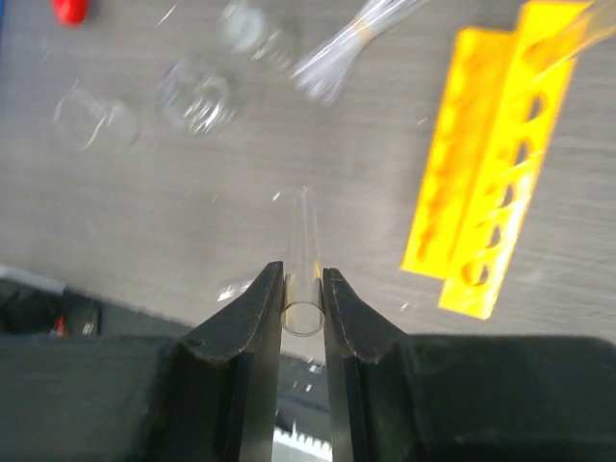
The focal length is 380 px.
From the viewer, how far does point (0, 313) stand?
19.42 inches

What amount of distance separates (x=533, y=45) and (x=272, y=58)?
24.5 cm

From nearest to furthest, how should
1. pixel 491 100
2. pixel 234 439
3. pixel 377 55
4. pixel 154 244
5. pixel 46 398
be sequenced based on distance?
1. pixel 46 398
2. pixel 234 439
3. pixel 491 100
4. pixel 377 55
5. pixel 154 244

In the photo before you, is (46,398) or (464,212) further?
(464,212)

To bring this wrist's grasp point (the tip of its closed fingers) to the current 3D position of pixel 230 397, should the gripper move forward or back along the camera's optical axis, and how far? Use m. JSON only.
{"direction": "back", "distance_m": 0.095}

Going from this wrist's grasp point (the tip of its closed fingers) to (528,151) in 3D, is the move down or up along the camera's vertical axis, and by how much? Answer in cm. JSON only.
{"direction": "up", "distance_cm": 7.6}

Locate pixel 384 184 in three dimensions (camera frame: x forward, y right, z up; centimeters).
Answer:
(39.0, 7.8, 4.8)

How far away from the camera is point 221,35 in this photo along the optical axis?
410 mm

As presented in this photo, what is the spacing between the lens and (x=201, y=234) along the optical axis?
1.531 feet

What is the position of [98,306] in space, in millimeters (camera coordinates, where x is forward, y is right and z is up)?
(539, -304, -109)

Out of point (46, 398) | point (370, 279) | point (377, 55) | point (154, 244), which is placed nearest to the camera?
point (46, 398)

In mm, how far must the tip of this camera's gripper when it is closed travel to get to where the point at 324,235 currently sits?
272

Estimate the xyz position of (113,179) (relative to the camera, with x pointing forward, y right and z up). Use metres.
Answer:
(0.490, -0.257, 0.067)

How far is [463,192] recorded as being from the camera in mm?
352

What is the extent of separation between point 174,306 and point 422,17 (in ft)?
1.447

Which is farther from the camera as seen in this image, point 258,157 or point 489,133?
point 258,157

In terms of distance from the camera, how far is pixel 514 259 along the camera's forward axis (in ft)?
1.206

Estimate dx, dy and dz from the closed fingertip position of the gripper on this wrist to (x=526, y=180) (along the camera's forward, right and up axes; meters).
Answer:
(0.122, 0.160, 0.054)

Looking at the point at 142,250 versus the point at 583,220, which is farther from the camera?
the point at 142,250

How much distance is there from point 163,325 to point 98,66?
0.343 meters

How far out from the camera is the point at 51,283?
1.835 feet

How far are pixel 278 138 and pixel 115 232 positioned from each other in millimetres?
268

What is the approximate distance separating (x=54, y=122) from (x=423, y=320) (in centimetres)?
53.3

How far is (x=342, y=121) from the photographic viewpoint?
391mm

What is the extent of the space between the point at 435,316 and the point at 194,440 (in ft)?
1.294

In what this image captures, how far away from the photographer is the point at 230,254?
1.509ft

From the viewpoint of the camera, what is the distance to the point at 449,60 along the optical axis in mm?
351
